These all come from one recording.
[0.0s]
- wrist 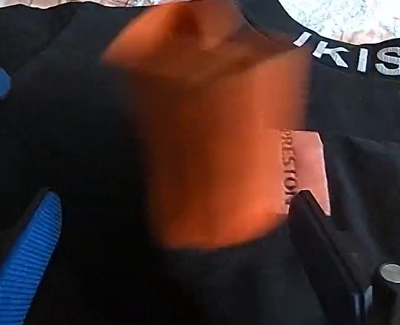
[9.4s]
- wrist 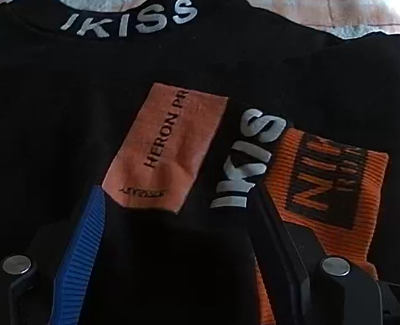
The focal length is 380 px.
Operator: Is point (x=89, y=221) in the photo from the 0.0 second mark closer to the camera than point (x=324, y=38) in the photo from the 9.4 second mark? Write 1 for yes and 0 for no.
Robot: 1
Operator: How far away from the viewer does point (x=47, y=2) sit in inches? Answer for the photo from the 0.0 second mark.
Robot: 10.5 inches
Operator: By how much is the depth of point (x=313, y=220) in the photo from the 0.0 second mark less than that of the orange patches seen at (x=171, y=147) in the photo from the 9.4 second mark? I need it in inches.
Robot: 3.0 inches
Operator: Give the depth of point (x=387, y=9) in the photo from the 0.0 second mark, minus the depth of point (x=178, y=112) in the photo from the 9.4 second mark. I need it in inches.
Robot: 3.5 inches
